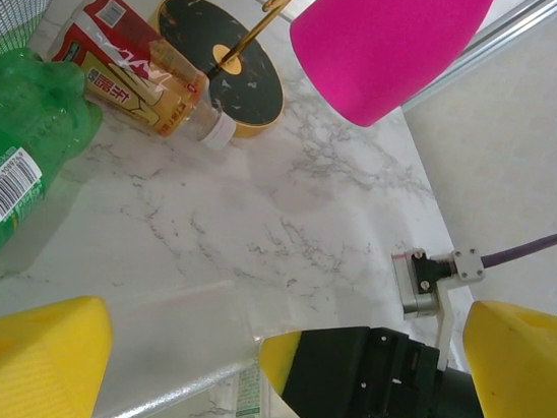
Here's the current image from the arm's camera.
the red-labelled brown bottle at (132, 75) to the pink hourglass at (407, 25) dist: 17 cm
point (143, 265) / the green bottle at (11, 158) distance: 11 cm
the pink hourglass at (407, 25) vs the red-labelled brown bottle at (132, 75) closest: the pink hourglass
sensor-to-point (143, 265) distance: 26 cm
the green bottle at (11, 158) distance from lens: 17 cm
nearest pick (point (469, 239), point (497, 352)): point (497, 352)
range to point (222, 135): 31 cm
